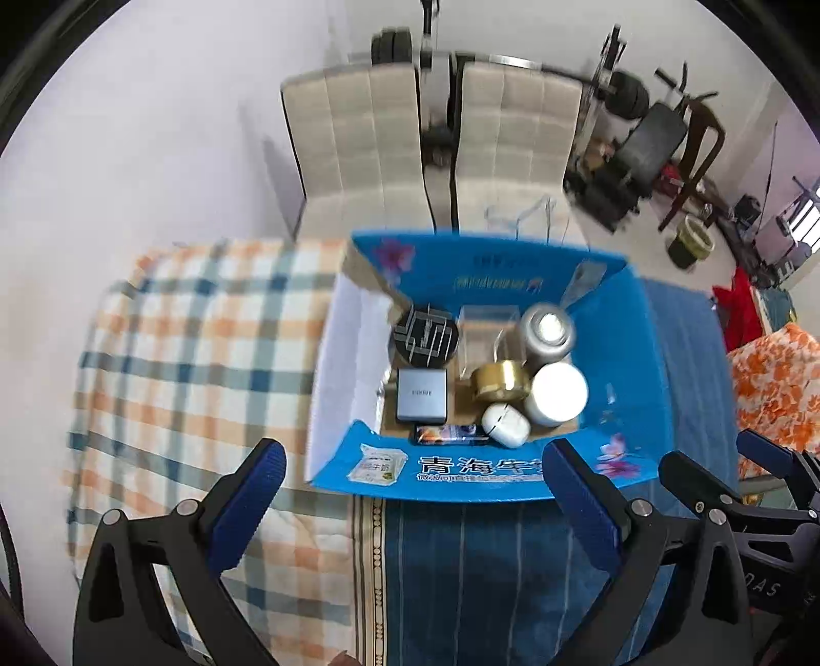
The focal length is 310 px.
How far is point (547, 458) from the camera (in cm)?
10.3
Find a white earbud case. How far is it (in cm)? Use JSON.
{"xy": [505, 423], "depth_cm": 31.3}
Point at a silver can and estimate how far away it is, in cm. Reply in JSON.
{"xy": [547, 331], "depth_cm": 32.4}
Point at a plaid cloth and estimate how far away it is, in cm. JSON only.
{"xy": [195, 349], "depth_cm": 39.0}
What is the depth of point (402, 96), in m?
0.677
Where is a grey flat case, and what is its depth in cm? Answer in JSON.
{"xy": [422, 396], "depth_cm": 32.6}
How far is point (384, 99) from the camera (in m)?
0.686
